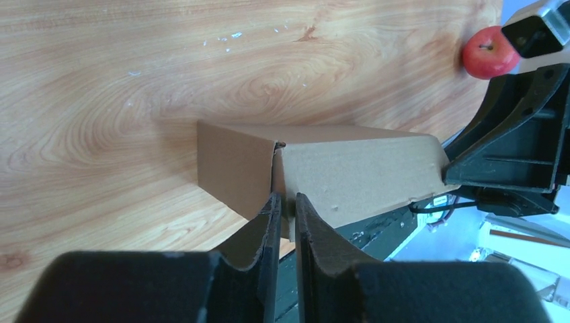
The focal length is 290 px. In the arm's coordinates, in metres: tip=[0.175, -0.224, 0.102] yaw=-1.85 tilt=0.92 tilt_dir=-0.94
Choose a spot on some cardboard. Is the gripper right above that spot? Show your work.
Cardboard: pixel (365, 169)
Where the gripper would land: (287, 198)
Error right in the image ≈ 0.061 m
Error up in the image ≈ 0.007 m
Image right, in the arm's axes = (cos(yaw), sin(yaw)) = (cos(-1.85), sin(-1.85)) = (-0.276, -0.961)
Image up, in the arm's axes = (-sin(yaw), cos(yaw)) = (0.961, -0.276)
Move = error right × image right + error up × image up = 0.061 × (-0.276, -0.961) + 0.007 × (0.961, -0.276) = (-0.010, -0.061) m
Target = tip + move = (0.175, -0.224) + (-0.010, -0.061) = (0.165, -0.285) m
Length of the move = √((-0.010)² + (-0.061)²) = 0.062 m
Lined up (within 0.02 m)? 0.062 ≥ 0.02, so no
